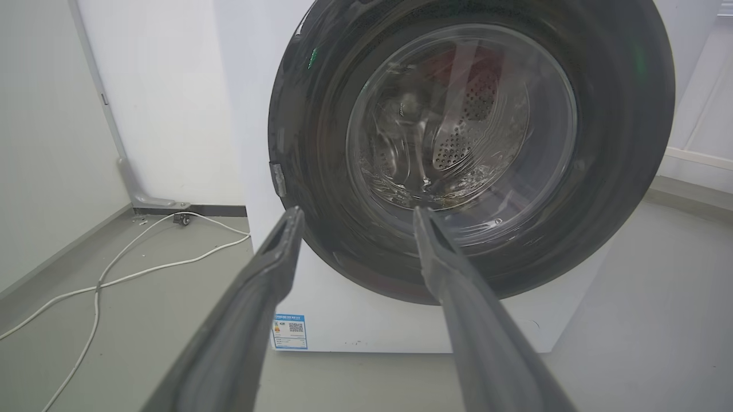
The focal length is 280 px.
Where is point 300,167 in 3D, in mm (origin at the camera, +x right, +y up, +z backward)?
(-87, 42, -382)

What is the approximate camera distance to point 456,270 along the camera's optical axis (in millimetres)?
68

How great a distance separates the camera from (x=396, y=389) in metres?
0.566

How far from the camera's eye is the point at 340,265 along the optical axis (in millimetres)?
442

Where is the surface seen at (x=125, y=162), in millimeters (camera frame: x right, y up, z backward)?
(-894, 135, -1024)

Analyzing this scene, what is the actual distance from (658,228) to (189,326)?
168.1cm

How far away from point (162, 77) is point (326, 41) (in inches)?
33.52

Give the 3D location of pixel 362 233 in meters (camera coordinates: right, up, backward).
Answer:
(-0.004, -0.054, -0.433)

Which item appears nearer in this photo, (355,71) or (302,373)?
(355,71)

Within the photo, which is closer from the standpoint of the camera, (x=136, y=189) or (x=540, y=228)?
(x=540, y=228)

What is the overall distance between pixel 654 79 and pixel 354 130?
1.171ft

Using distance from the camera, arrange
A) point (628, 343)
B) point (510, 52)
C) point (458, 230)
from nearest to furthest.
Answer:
point (510, 52) → point (458, 230) → point (628, 343)

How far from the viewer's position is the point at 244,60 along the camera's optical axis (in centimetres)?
34.1

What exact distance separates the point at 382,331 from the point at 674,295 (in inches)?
35.02

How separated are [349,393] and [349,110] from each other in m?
0.544

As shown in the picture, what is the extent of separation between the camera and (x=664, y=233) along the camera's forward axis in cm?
104.6

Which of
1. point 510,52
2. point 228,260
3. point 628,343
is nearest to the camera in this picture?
point 510,52

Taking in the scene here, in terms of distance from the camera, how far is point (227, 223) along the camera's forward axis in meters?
1.131

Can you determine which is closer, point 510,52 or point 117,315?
point 510,52

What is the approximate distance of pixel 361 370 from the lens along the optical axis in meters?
0.603

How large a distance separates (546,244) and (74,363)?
100.5 cm

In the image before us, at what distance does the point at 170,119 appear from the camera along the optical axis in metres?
0.952

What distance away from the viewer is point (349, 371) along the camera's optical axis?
0.601 m
